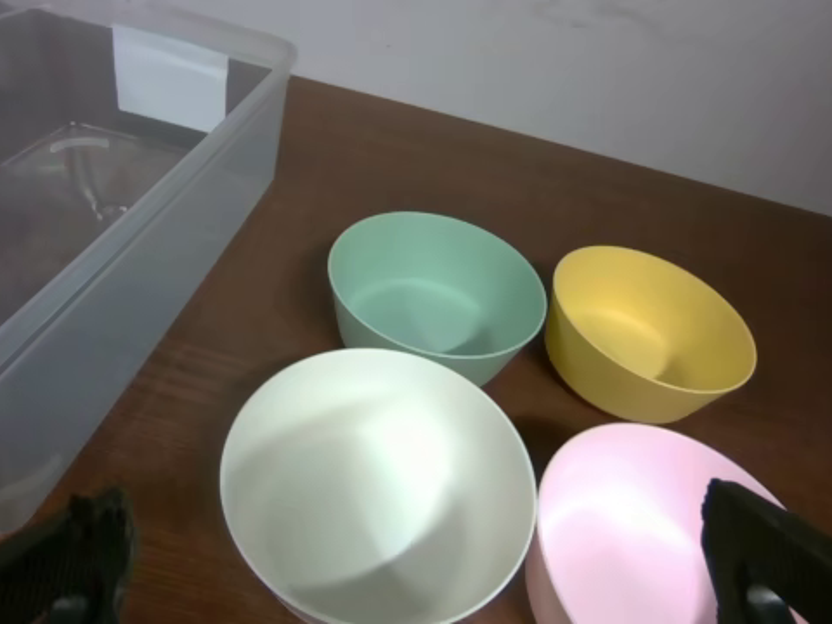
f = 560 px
**Question:** Moving sideways, through which edge could the container at (70, 120) leave the frame only after the longer trip: right or left?
**Answer:** right

**Question:** Which horizontal direction in the image must a gripper holding the teal cup at (439, 293) go to deliver it to the yellow cup at (650, 349), left or right?
**Answer:** right

**Question:** If a text caption were centered exactly between the yellow cup at (650, 349) and the teal cup at (439, 293), on which side of the caption would the yellow cup at (650, 349) be: left or right?
**Answer:** right

